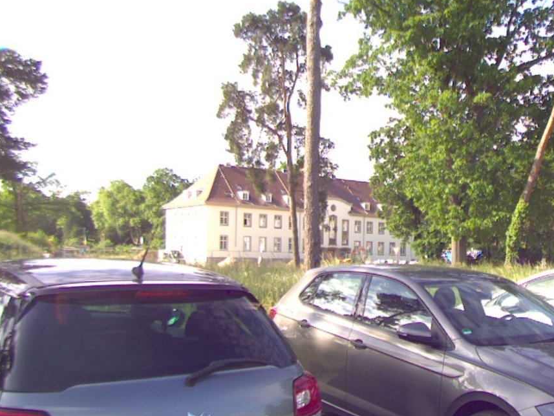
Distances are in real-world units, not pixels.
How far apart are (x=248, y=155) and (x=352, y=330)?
162ft

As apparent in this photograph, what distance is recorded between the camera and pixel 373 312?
5.15m

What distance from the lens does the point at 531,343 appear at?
4073 mm

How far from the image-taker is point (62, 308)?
9.18 feet

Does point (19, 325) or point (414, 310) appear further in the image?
point (414, 310)

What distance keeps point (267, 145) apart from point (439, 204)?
18.3m

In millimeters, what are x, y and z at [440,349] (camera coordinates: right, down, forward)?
(1121, 929, 4224)

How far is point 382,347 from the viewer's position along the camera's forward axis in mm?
4713

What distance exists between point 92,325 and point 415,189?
4144 cm

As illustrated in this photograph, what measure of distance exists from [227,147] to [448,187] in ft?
66.6

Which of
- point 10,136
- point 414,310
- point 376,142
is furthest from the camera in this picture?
point 376,142

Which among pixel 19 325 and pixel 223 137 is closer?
pixel 19 325

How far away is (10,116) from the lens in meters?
45.3

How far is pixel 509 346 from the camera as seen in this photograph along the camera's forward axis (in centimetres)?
399

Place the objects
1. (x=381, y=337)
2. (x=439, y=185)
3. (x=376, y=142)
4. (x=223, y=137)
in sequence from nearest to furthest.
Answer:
(x=381, y=337), (x=439, y=185), (x=223, y=137), (x=376, y=142)

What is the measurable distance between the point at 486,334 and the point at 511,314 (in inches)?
32.7

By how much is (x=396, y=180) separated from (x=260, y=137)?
21440 mm

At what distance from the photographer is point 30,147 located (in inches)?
1796

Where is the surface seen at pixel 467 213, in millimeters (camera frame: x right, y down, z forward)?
(12585, 319, 41252)

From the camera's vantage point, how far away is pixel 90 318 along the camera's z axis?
285cm

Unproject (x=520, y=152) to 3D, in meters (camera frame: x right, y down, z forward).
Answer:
(15.37, -3.45, 39.17)

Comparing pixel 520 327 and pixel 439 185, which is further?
pixel 439 185

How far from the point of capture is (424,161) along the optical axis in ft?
141
